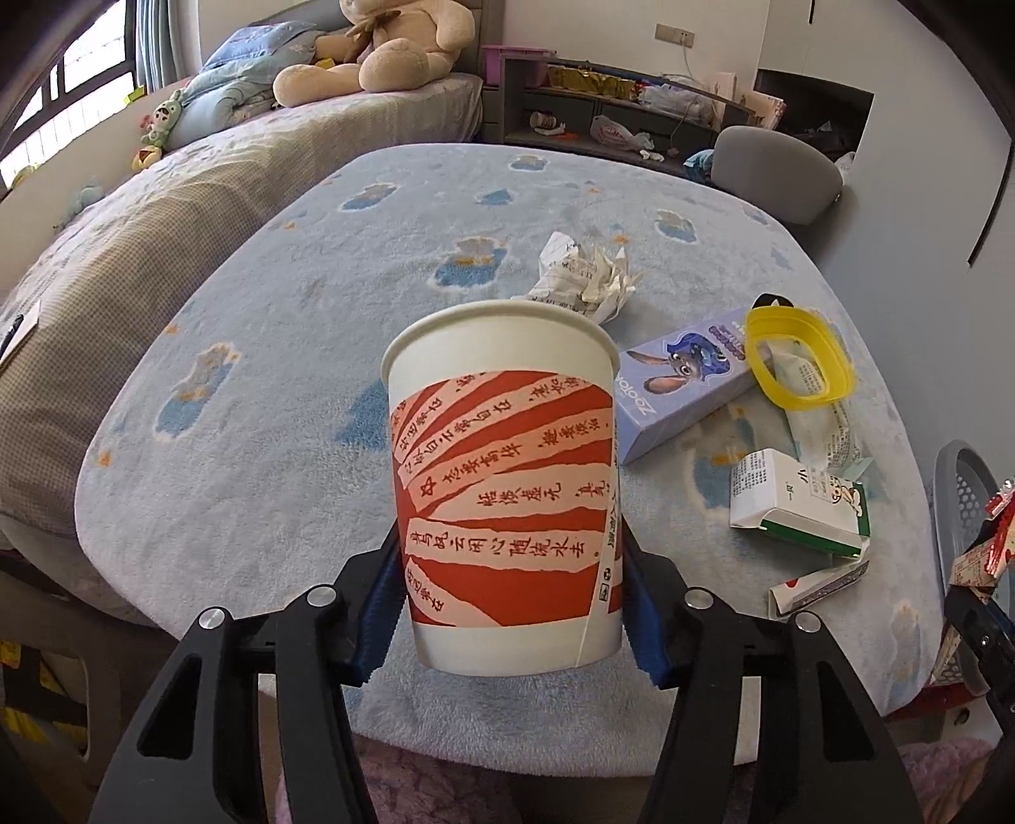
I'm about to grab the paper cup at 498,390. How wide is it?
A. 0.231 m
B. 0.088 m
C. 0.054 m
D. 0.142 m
C
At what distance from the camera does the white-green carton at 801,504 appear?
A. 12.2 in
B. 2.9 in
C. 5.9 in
C
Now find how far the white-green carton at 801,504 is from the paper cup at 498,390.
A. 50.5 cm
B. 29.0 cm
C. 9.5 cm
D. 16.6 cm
D
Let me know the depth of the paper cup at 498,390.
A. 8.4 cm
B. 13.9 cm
A
